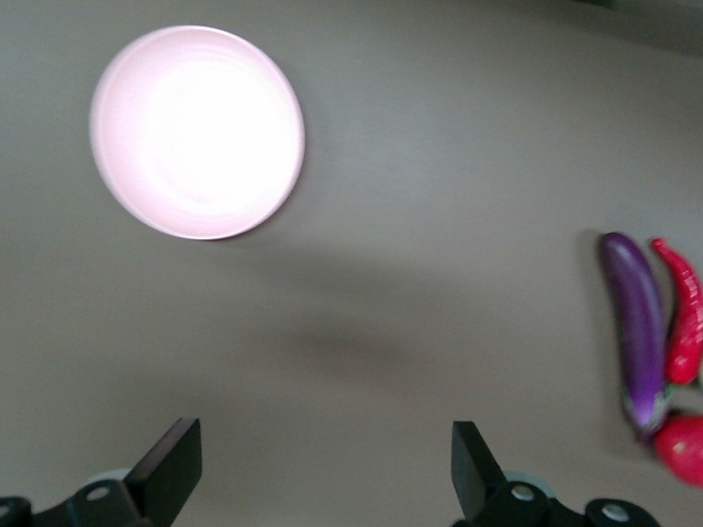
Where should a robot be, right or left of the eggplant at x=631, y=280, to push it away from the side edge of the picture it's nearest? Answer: right
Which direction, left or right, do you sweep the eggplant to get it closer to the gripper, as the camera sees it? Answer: left
